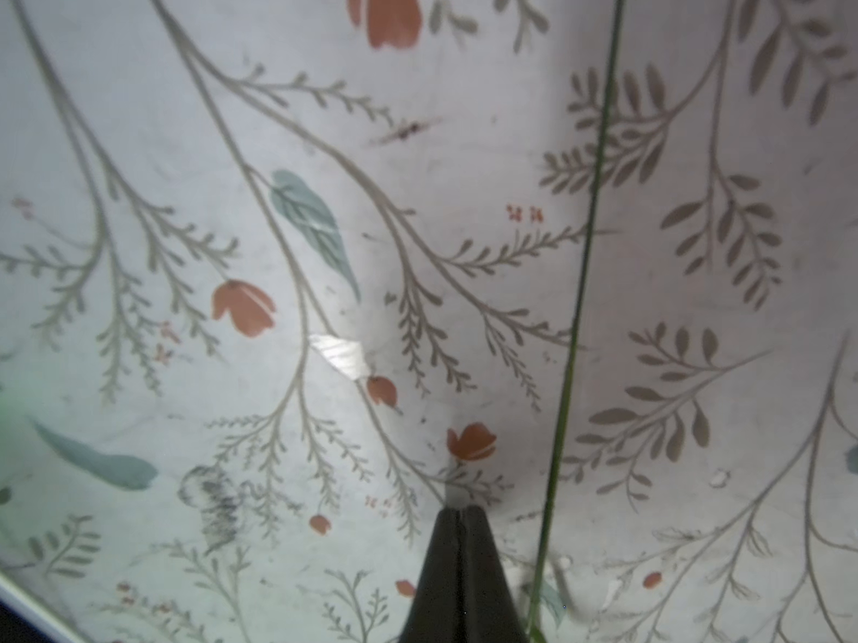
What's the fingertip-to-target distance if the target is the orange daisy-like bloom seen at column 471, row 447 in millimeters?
21 millimeters
